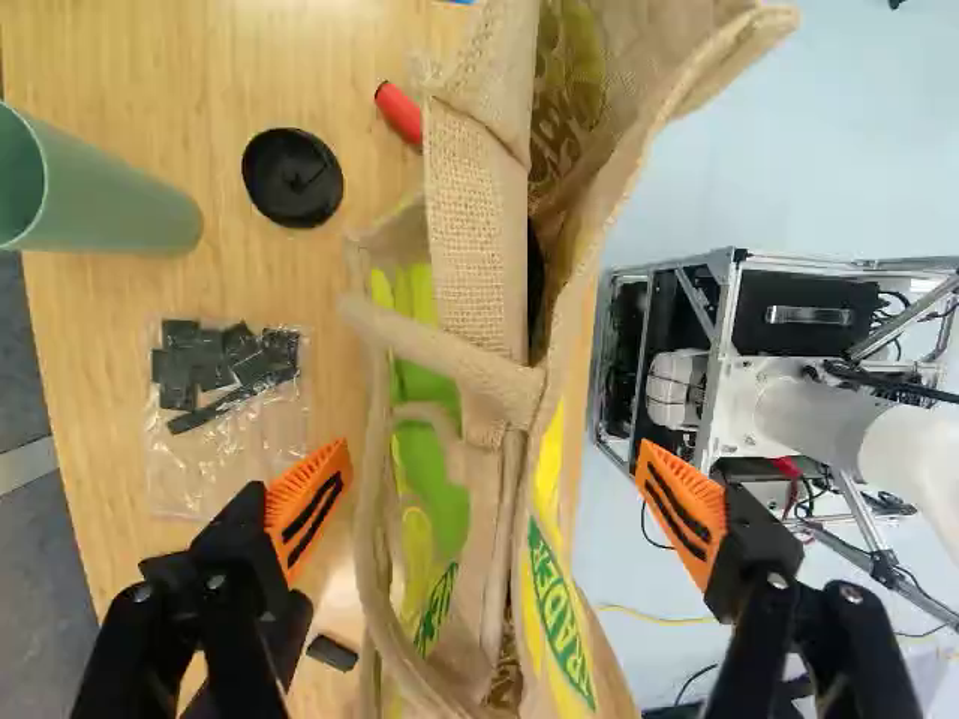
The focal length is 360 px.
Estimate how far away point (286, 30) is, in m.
0.324
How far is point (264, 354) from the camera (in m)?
0.379
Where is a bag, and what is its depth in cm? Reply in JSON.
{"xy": [478, 286], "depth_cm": 11.7}
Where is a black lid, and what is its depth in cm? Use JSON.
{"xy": [292, 177], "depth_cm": 34.3}
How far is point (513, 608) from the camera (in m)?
0.133
